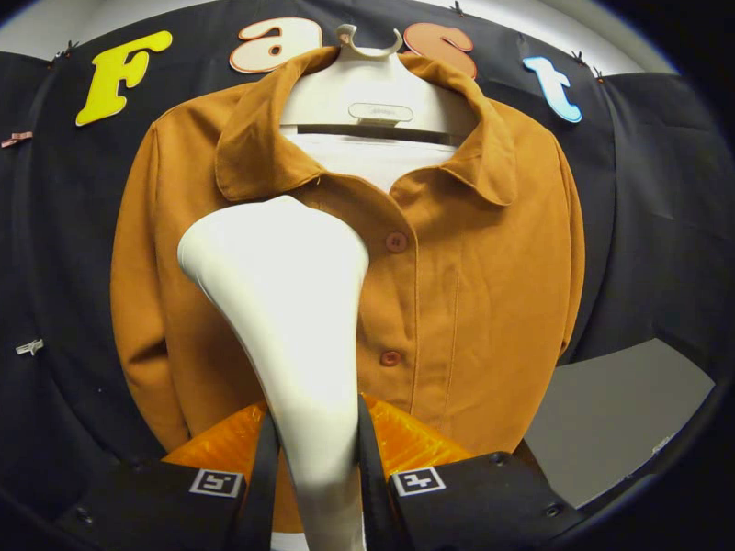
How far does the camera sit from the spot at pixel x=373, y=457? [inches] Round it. 3in
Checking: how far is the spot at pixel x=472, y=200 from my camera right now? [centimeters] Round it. 21cm
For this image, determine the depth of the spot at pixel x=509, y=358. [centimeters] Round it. 24cm
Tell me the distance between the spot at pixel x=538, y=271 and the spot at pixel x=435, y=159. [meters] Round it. 0.14m
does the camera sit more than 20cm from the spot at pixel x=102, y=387 yes
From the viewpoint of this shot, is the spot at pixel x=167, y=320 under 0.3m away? yes
